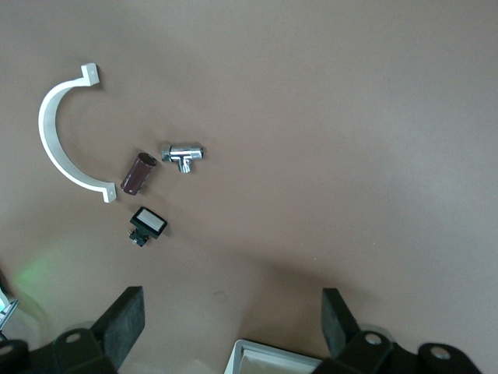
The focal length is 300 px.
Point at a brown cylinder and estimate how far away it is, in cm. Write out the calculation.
Location: (137, 173)
Edge pixels: (125, 193), (150, 155)
Apparent size = sqrt((150 - 125)^2 + (193 - 155)^2) = 45 px
True size: about 6.8 cm
Depth = focal length * true size / apparent size = 300 * 6.8 / 45 = 45.3 cm
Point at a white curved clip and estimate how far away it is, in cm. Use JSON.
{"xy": [49, 134], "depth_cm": 43.8}
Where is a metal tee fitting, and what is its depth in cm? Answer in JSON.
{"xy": [183, 155], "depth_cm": 42.7}
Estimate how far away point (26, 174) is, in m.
0.484
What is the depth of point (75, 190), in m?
0.488
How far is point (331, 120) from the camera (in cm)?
40.7
